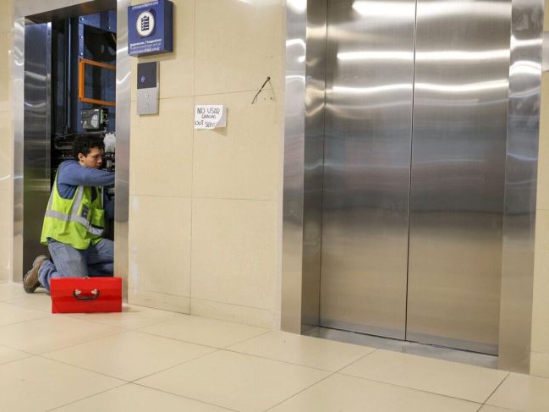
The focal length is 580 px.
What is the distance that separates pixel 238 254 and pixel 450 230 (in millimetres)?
1378

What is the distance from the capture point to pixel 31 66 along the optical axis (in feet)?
17.0

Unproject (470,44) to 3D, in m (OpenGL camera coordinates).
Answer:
(1.14, 0.94, -3.34)

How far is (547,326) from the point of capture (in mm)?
2880

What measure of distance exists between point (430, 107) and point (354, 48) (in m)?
0.64

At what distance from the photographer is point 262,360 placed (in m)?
3.10

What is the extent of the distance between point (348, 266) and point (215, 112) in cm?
138

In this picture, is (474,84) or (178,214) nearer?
(474,84)

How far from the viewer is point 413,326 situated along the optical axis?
3.55m

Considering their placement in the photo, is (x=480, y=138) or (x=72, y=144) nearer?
(x=480, y=138)

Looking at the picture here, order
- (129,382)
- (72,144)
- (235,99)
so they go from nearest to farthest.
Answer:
(129,382)
(235,99)
(72,144)

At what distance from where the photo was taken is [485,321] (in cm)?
331

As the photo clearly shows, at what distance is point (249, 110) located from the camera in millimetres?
3801

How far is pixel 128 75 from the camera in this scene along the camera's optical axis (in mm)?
4384

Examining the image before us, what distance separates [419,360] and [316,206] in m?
1.16

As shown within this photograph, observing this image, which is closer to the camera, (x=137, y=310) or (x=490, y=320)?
(x=490, y=320)

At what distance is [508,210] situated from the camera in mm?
2939

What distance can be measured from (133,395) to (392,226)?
1.85 meters

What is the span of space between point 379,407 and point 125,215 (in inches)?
104

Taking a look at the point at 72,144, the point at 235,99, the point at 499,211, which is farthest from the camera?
the point at 72,144

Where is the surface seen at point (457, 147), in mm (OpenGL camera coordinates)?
(1073, 343, -3391)

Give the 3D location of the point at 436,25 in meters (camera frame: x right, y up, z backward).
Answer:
(0.96, 1.07, -3.43)

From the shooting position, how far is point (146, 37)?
4190 mm
